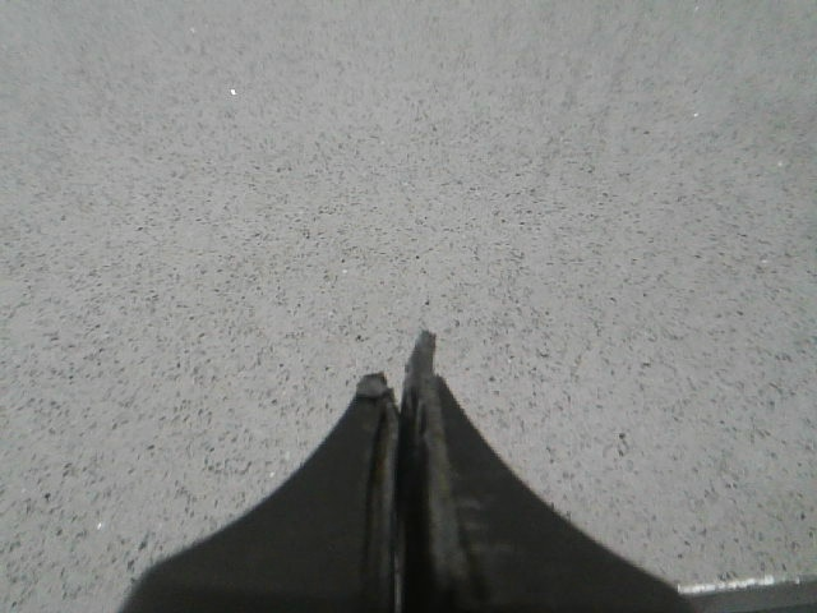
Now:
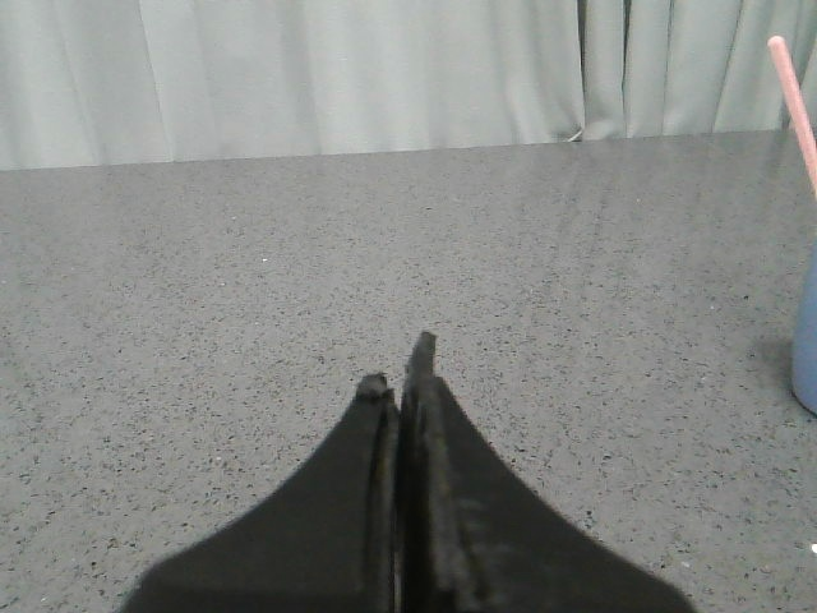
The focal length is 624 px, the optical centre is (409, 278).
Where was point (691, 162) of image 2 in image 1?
out of view
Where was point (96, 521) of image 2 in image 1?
[49, 440]
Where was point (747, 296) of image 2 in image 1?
out of view
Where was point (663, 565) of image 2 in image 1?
[706, 503]
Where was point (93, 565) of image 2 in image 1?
[49, 495]
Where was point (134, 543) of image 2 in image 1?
[95, 468]
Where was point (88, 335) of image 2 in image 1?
[28, 195]
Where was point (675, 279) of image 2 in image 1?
[736, 124]
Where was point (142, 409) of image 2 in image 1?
[96, 295]
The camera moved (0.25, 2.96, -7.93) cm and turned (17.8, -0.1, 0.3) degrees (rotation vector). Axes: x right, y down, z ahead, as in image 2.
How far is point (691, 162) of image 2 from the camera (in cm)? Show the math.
In image 1: out of view, so can't triangulate
Depth by eye ≈ 74.6 cm
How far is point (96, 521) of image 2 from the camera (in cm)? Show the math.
In image 1: (49, 440)
Lens distortion: small
With the camera's turn undone = (49, 440) rotated by (-17.8, 0.1, -0.3) degrees = (-1, 675)
Disparity in y = 675 - 521 = 154 px
Pixels from centre = 675 - 278 = 397 px
Depth = (focal length · move down - pixels from centre · move ahead) / disparity = (624 · 2.96 - 397 · (-7.93)) / 154 = (1847.04 - (-3148.21)) / 154 = 4995.25 / 154 = 32.4 cm
